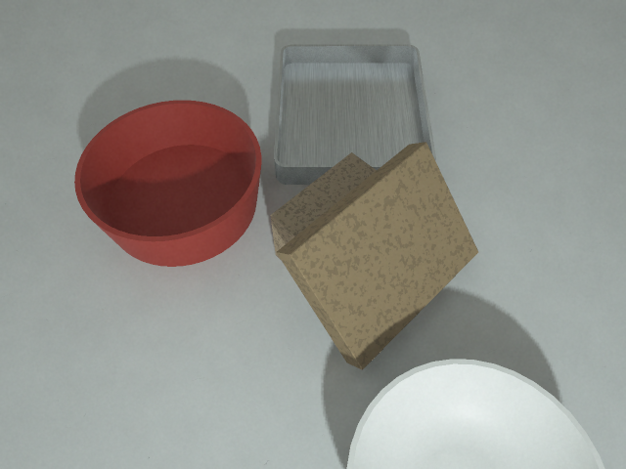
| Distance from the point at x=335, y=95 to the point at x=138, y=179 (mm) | 184 mm |
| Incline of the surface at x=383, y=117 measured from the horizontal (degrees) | 0° |
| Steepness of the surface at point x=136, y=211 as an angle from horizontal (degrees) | 0° |
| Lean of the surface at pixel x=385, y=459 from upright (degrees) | 51° |
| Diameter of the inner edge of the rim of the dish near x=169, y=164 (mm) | 121 mm |
